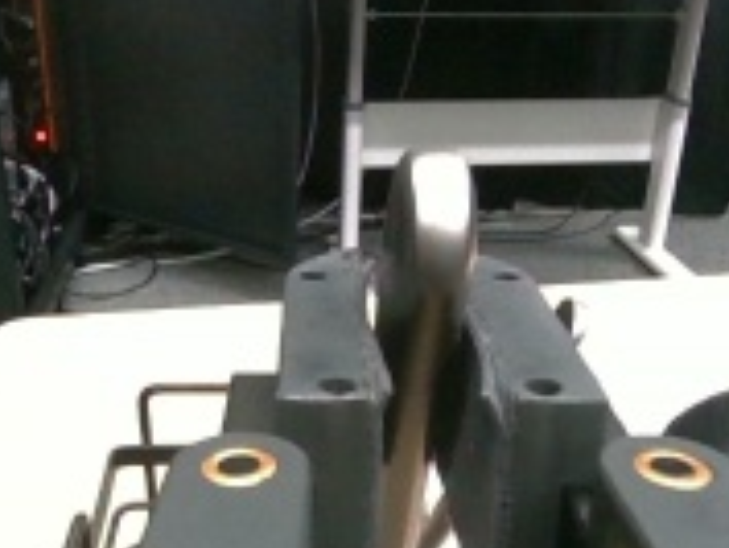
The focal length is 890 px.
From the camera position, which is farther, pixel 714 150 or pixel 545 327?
pixel 714 150

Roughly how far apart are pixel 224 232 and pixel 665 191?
1016mm

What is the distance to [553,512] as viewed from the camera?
3.14 inches

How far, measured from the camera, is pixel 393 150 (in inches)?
76.84

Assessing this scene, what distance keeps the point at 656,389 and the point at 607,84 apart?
1792 mm

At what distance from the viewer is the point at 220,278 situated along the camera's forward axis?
6.462 feet

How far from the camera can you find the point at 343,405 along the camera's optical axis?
0.259 ft

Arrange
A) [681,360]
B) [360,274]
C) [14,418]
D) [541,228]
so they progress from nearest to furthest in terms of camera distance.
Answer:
[360,274], [14,418], [681,360], [541,228]

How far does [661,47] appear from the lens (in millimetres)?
2151

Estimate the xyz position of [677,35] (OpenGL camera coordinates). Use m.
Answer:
(0.677, 0.519, -1.980)

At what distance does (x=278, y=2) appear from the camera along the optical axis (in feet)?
5.158

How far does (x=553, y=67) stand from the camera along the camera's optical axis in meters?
2.130

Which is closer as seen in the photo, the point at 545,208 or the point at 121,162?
the point at 121,162

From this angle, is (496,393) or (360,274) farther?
(360,274)

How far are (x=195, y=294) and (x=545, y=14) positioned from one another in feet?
3.308

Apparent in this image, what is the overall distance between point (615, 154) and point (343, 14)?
700 mm

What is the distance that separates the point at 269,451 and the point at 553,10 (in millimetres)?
2116

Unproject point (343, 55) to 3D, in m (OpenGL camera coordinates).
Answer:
(-0.048, 0.477, -1.955)

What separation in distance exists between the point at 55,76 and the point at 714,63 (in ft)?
5.180

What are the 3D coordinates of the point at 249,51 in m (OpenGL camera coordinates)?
(-0.215, 0.411, -1.644)

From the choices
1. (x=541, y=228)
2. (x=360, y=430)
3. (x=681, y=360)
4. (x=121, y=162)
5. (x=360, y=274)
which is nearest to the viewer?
(x=360, y=430)

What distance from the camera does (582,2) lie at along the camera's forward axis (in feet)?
6.764

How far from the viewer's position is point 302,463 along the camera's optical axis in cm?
7.2
